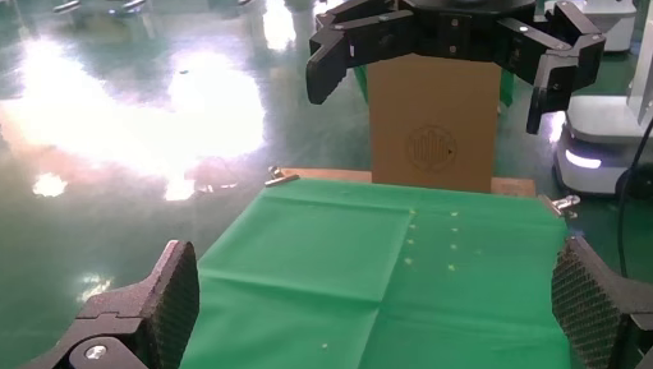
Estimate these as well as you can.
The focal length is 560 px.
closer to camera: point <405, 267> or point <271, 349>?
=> point <271, 349>
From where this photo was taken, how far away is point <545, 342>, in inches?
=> 29.9 inches
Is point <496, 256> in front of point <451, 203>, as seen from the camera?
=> yep
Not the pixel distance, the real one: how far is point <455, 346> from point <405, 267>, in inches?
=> 7.3 inches
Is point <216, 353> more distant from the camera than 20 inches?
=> yep
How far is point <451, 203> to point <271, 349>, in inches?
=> 19.8 inches
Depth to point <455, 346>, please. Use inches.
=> 29.7 inches
